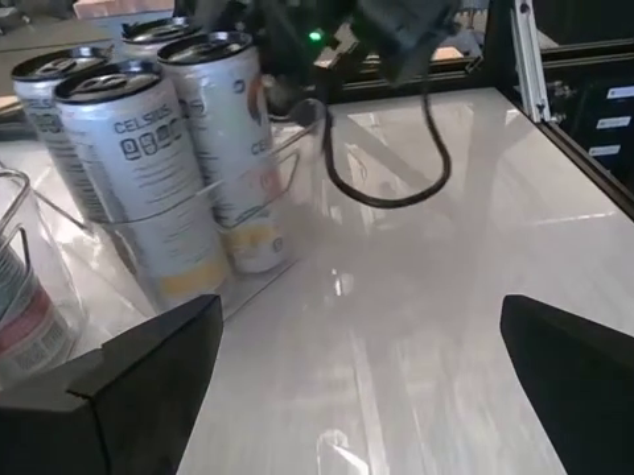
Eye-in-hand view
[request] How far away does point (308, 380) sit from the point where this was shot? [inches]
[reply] 10.0 inches
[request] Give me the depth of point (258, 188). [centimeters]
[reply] 26.3 centimeters
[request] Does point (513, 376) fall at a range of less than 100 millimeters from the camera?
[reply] no
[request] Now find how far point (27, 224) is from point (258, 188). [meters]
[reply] 0.138 meters
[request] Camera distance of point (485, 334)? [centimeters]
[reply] 26.6 centimeters
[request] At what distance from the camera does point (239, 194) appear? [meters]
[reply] 0.256 meters
